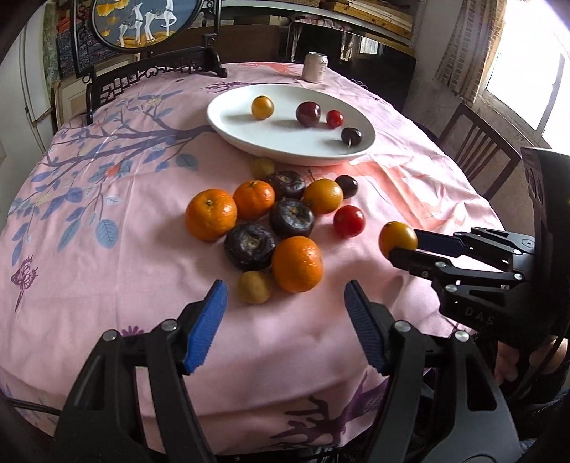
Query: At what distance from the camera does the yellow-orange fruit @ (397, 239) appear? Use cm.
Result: Roughly 15.9 cm.
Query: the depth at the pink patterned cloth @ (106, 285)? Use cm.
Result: Roughly 13.6 cm.
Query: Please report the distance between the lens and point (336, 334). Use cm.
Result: Roughly 14.4 cm.
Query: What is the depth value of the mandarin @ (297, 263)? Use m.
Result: Roughly 0.143 m.
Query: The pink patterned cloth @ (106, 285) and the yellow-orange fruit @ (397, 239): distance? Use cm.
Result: Roughly 24.7 cm.
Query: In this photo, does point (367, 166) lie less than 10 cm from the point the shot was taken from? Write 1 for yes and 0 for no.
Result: 0
